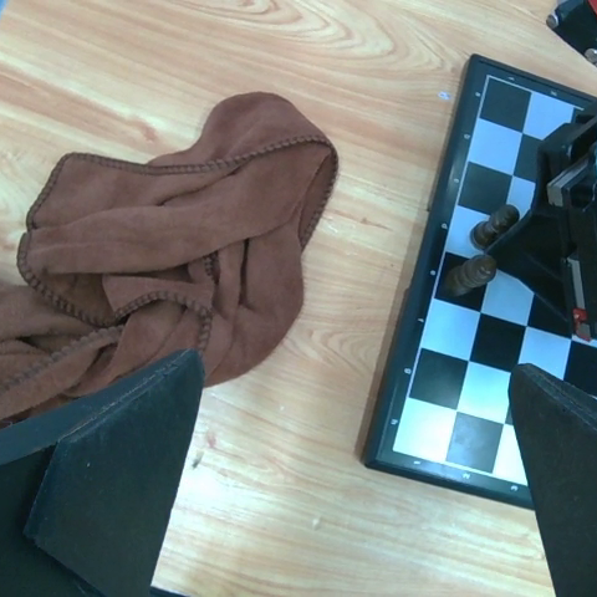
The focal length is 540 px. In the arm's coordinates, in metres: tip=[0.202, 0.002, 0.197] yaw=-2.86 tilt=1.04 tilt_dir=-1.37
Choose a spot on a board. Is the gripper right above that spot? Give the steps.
Board: at (440, 442)
Where the gripper would land: (316, 383)
Offset right in the image ≈ 0.075 m
Offset up in the image ≈ -0.034 m
Image right, in the arm's axes = (cos(yaw), sin(yaw)) = (cos(-2.86), sin(-2.86)) = (-0.961, -0.278)
Image up, in the arm's axes = (-sin(yaw), cos(yaw)) = (0.278, -0.961)
Move = offset right × image right + offset up × image up = 0.075 × (-0.961, -0.278) + (-0.034) × (0.278, -0.961) = (-0.082, 0.012) m
Goal = tip + move = (0.202, 0.002) + (-0.082, 0.012) = (0.120, 0.014) m
Length of the move = √((-0.082)² + 0.012²) = 0.083 m
Lined up (within 0.02 m)? 0.083 ≥ 0.02, so no
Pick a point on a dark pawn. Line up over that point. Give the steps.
Dark pawn: at (480, 239)
Where the gripper would land: (316, 383)
Offset right in the image ≈ 0.098 m
Offset up in the image ≈ 0.089 m
Image right, in the arm's axes = (cos(yaw), sin(yaw)) = (cos(-2.86), sin(-2.86)) = (-0.961, -0.278)
Image up, in the arm's axes = (-sin(yaw), cos(yaw)) = (0.278, -0.961)
Move = offset right × image right + offset up × image up = 0.098 × (-0.961, -0.278) + 0.089 × (0.278, -0.961) = (-0.069, -0.113) m
Goal = tip + move = (0.202, 0.002) + (-0.069, -0.113) = (0.133, -0.111) m
Length of the move = √((-0.069)² + (-0.113)²) = 0.132 m
Lined up before moving (within 0.02 m)? 0.132 ≥ 0.02, so no
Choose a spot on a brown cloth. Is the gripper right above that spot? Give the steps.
Brown cloth: at (166, 239)
Where the gripper would land: (316, 383)
Offset right in the image ≈ -0.088 m
Offset up in the image ≈ 0.077 m
Image right, in the arm's axes = (cos(yaw), sin(yaw)) = (cos(-2.86), sin(-2.86)) = (-0.961, -0.278)
Image up, in the arm's axes = (-sin(yaw), cos(yaw)) = (0.278, -0.961)
Move = offset right × image right + offset up × image up = -0.088 × (-0.961, -0.278) + 0.077 × (0.278, -0.961) = (0.106, -0.050) m
Goal = tip + move = (0.202, 0.002) + (0.106, -0.050) = (0.308, -0.048) m
Length of the move = √(0.106² + (-0.050)²) = 0.117 m
Lined up (within 0.02 m)? 0.117 ≥ 0.02, so no
